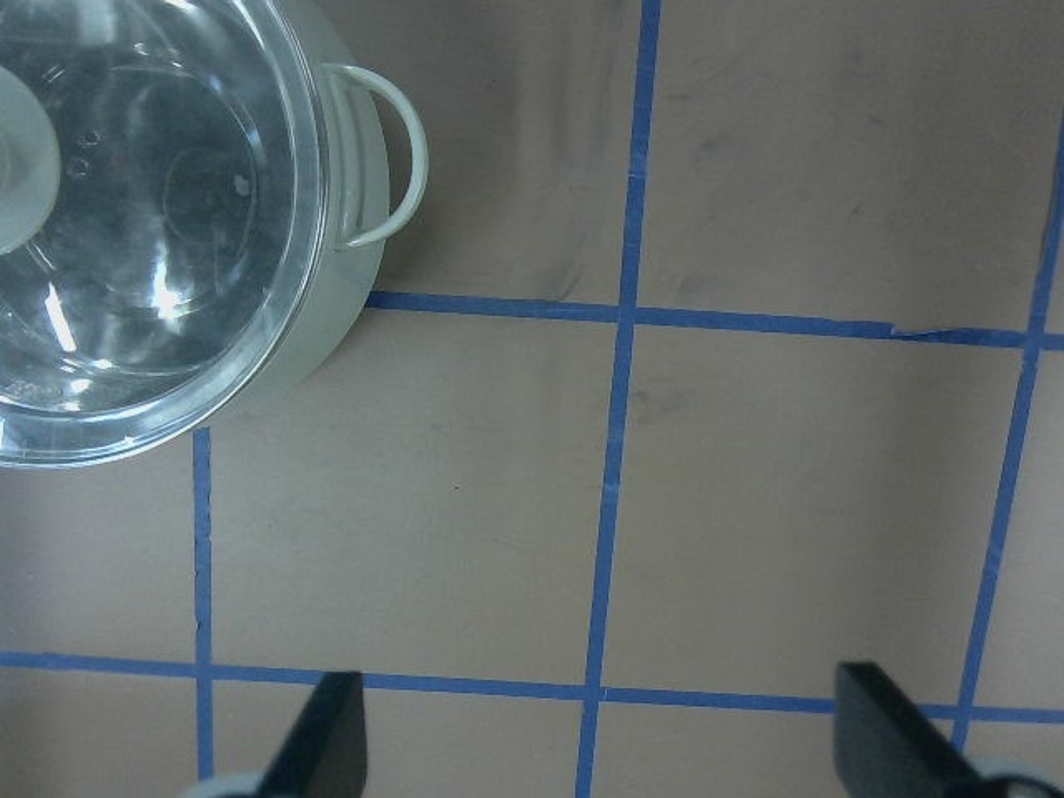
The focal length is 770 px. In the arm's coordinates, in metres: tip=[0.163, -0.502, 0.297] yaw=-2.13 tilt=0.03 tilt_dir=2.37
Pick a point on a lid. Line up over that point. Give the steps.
Lid: pixel (148, 250)
Where the gripper would land: (560, 436)
Gap right in the picture ≈ -0.209 m
Gap up in the picture ≈ 0.110 m
Picture right, in the arm's axes = (cos(yaw), sin(yaw)) = (cos(-2.13), sin(-2.13)) = (-0.531, -0.848)
Picture up, in the arm's axes = (-sin(yaw), cos(yaw)) = (0.848, -0.531)
Move = gap right × picture right + gap up × picture up = -0.209 × (-0.531, -0.848) + 0.110 × (0.848, -0.531) = (0.204, 0.119) m
Goal = tip + move = (0.163, -0.502) + (0.204, 0.119) = (0.367, -0.383) m
Length of the move = √(0.204² + 0.119²) = 0.236 m
Lined up before moving (within 0.02 m)? 0.236 ≥ 0.02, so no
